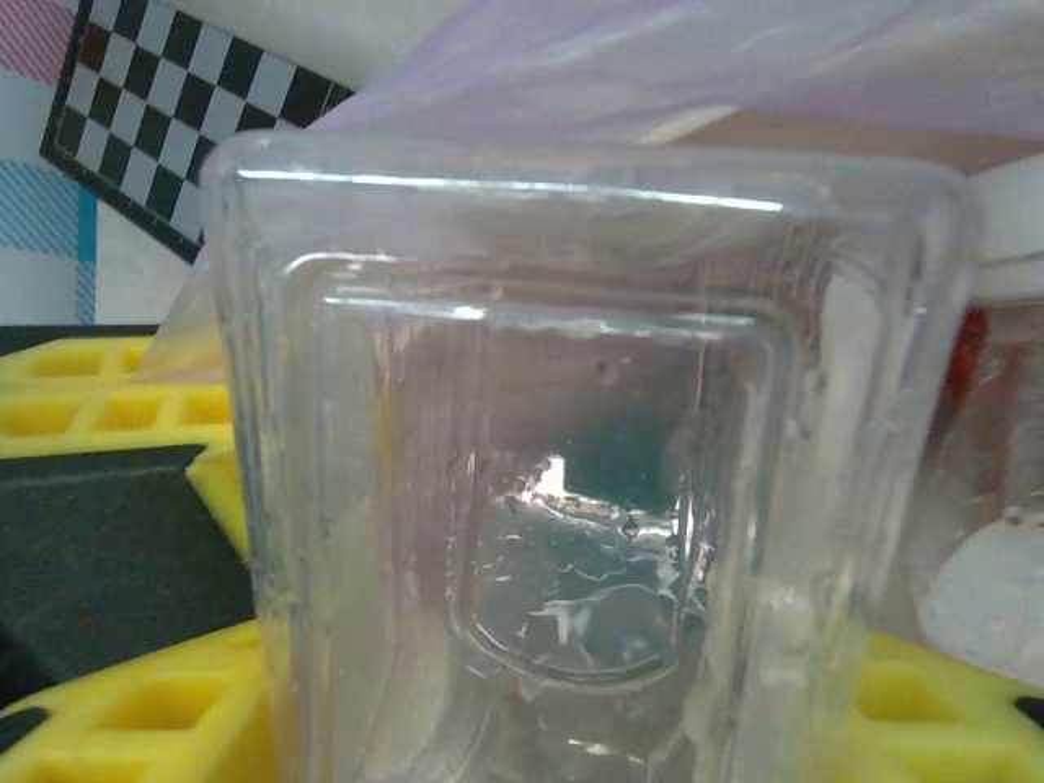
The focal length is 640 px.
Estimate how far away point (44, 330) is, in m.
0.115
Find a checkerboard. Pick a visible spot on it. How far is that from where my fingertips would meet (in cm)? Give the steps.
Where the fingertips would meet: pixel (524, 635), depth ≈ 9.3 cm
Checkerboard: pixel (157, 85), depth ≈ 54.4 cm
Ahead = object depth − fingertip depth = 54.4 − 9.3 = 45.1 cm
Right of the fingertips ≈ -30.8 cm
Down from the fingertips ≈ -30.0 cm
Straight-line distance = √(ahead² + right² + down²) = √(45.1² + (-30.8)² + (-30.0)²) = 62.3 cm
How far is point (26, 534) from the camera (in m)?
0.081
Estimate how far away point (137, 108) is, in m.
0.557
